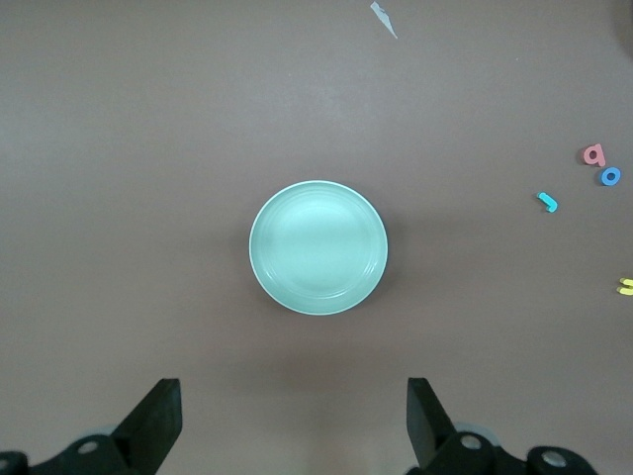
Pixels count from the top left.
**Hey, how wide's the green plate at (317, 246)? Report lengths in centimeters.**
Something like 20 cm.

